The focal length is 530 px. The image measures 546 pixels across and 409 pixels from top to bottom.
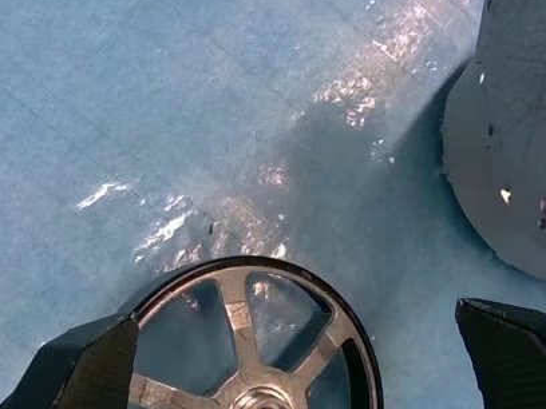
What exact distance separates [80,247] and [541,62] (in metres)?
0.122

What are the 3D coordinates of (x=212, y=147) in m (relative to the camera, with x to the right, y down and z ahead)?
(-0.019, -0.017, 0.162)

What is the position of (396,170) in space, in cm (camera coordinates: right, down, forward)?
(4.1, -1.1, 17.9)

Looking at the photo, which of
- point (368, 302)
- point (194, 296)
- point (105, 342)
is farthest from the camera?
point (368, 302)

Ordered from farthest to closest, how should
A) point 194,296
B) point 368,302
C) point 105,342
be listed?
point 368,302 → point 194,296 → point 105,342

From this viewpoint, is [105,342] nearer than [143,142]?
Yes

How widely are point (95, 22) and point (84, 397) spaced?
121mm

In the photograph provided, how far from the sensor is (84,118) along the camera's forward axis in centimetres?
15.3

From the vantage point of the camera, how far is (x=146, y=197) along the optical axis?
0.504 feet

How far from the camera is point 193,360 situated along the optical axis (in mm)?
149

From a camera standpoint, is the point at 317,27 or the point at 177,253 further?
the point at 317,27

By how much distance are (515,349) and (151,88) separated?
0.397 ft

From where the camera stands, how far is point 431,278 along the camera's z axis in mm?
179

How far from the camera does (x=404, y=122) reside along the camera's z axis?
18.1cm

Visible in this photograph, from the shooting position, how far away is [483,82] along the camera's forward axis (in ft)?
0.444

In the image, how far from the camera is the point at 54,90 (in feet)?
0.499

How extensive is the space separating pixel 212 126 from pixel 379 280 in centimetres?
7.4

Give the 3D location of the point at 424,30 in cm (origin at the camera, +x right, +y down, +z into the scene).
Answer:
(5.2, -6.0, 19.1)

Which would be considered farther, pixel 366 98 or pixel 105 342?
pixel 366 98

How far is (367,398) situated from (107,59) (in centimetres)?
12.3

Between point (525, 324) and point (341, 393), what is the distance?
3.55 inches

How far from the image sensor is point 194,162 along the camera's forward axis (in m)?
0.159

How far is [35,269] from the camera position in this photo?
14.3 centimetres
